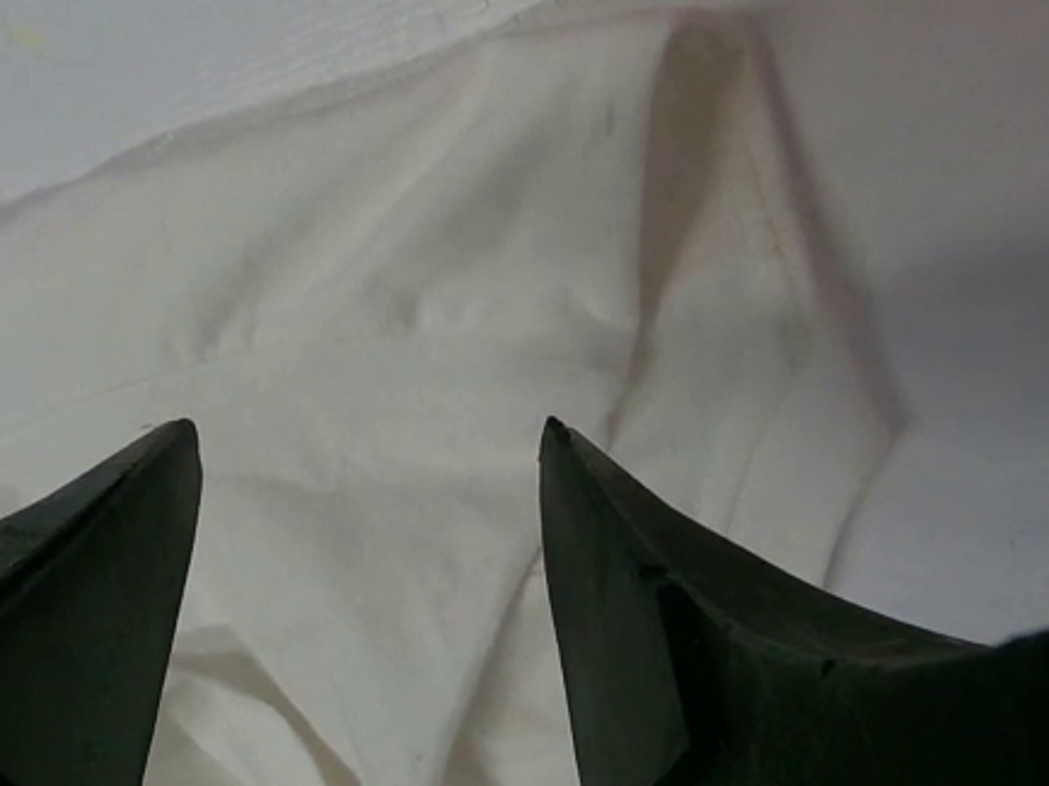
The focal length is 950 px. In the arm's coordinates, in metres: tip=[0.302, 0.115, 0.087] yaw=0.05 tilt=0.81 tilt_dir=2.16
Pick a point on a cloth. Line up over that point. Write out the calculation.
Cloth: pixel (387, 272)
Going straight down, the gripper lands at: (527, 357)
Offset right in the picture ≈ -0.034 m
Offset up in the picture ≈ 0.017 m
Picture right, in the arm's axes = (cos(yaw), sin(yaw)) = (cos(0.05), sin(0.05)) = (0.999, 0.050)
Picture up, in the arm's axes = (-sin(yaw), cos(yaw)) = (-0.050, 0.999)
Move = offset right × picture right + offset up × picture up = -0.034 × (0.999, 0.050) + 0.017 × (-0.050, 0.999) = (-0.035, 0.015) m
Target = tip + move = (0.302, 0.115) + (-0.035, 0.015) = (0.267, 0.130) m
Length of the move = √((-0.035)² + 0.015²) = 0.038 m
Lined up to begin with (within 0.02 m)? 0.038 ≥ 0.02, so no
